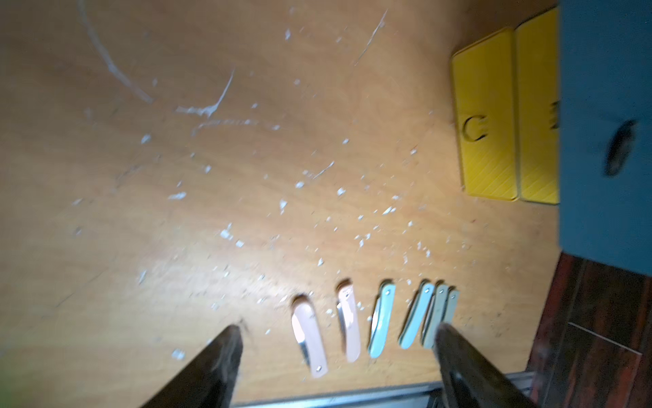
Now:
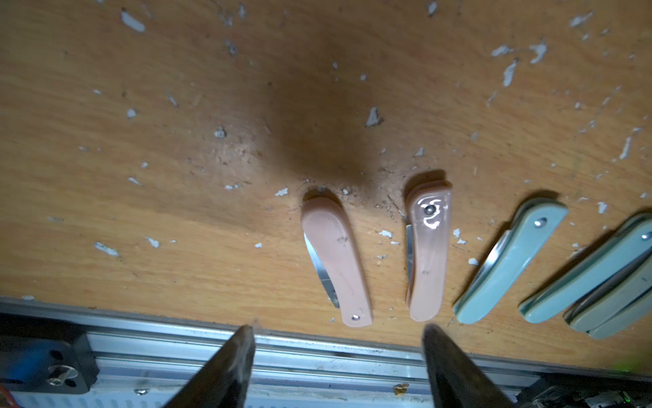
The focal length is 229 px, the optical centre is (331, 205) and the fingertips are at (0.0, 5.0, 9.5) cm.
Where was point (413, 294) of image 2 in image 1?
[346, 343]
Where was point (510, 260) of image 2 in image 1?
[383, 314]
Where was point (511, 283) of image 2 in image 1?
[387, 327]
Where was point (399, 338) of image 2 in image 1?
[343, 384]
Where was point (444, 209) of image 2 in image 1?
[351, 293]
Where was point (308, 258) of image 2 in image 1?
[293, 334]
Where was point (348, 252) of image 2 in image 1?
[314, 324]
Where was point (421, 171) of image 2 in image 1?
[340, 279]
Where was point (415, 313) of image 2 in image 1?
[349, 356]
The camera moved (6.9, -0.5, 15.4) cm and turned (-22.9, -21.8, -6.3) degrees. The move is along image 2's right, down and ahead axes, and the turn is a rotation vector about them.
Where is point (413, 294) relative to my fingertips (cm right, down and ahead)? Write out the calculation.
Same point in image 1: (346, 343)
Lens distortion: small, but non-square pixels can throw off triangulation
Estimated depth ≈ 14.9 cm
Right of the camera ≈ 5.3 cm
Down from the camera ≈ 5.4 cm
From the fingertips = (right, down, depth) - fingertips = (5.3, 5.4, 14.9) - (0.0, 5.0, 9.5) = (5.3, 0.4, 5.4) cm
Is that point where the fingertips would close? no
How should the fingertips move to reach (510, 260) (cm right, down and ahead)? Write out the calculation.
Same point in image 1: (383, 314)
Lens distortion: small, but non-square pixels can throw off triangulation
Estimated depth ≈ 14.0 cm
Right of the camera ≈ 11.0 cm
Down from the camera ≈ 3.2 cm
From the fingertips = (right, down, depth) - fingertips = (11.0, 3.2, 14.0) - (0.0, 5.0, 9.5) = (11.0, -1.8, 4.5) cm
Is that point where the fingertips would close? no
